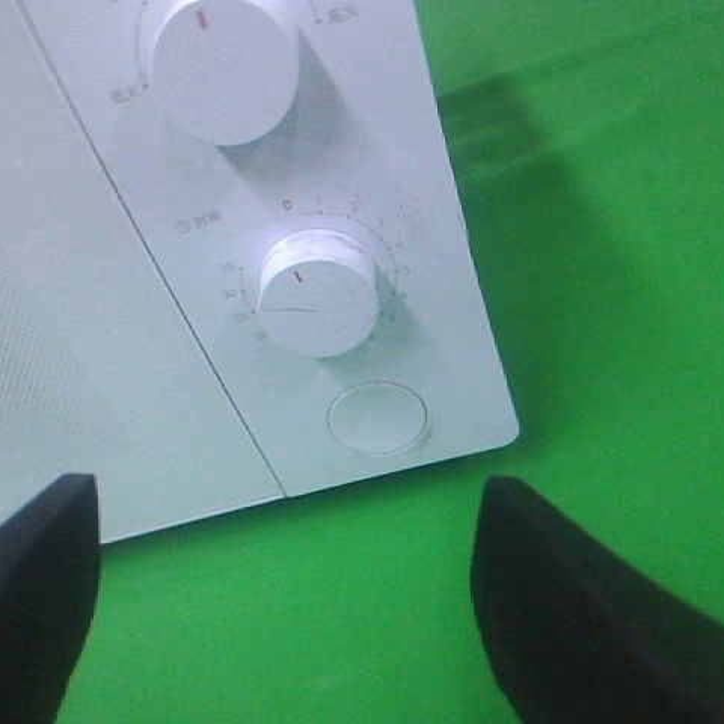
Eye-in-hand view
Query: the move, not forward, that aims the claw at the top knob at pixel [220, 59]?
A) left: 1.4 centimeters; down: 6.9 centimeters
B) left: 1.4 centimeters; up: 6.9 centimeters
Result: B) left: 1.4 centimeters; up: 6.9 centimeters
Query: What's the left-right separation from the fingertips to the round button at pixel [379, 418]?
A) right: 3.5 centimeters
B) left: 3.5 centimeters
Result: A) right: 3.5 centimeters
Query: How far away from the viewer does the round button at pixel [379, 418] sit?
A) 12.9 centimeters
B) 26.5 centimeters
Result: B) 26.5 centimeters
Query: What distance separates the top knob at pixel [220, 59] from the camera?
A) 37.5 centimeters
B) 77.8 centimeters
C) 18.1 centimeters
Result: C) 18.1 centimeters
